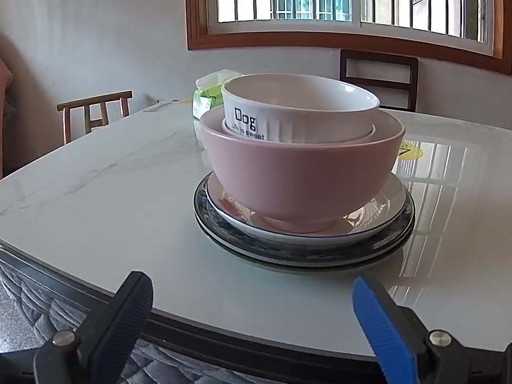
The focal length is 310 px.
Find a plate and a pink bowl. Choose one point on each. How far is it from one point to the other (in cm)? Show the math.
Plate: pixel (384, 207), depth ≈ 22.2 cm
Pink bowl: pixel (300, 187), depth ≈ 18.1 cm
Difference across the image ≈ 7.4 cm
Depth difference = 22.2 - 18.1 = 4.1 cm
Straight-line distance = √(difference across the image² + depth difference²) = √(7.4² + 4.1²) = 8.5 cm
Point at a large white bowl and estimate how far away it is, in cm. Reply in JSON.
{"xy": [266, 107], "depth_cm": 17.5}
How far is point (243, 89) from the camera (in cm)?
22.9
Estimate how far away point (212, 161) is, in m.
0.214
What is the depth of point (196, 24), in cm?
128.1
